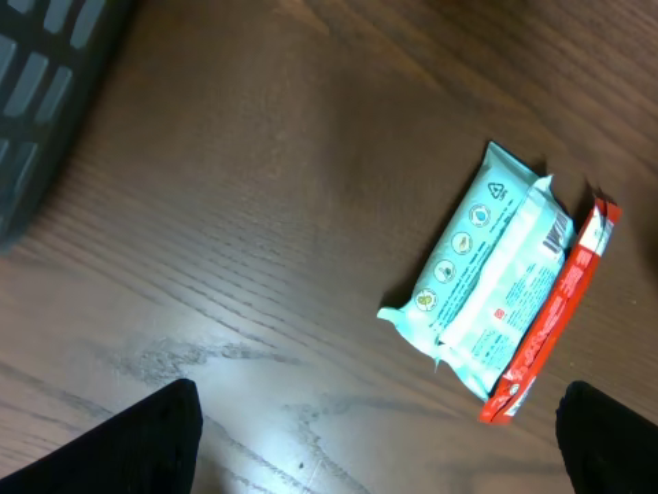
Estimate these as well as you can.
After giving the photo a quarter turn to the right, is the gripper below or above the red stick sachet seen at 553,323? Answer in JSON.
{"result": "above"}
Suppose the picture were reflected as in a mirror. Where would the red stick sachet seen at 553,323 sit relative to the gripper, left or right? Answer in JSON.
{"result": "left"}
Seen from the camera, would moving rightward make the gripper's sideways miss of the teal-and-white sachet seen at 491,268 worse? Answer in JSON.
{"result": "no"}
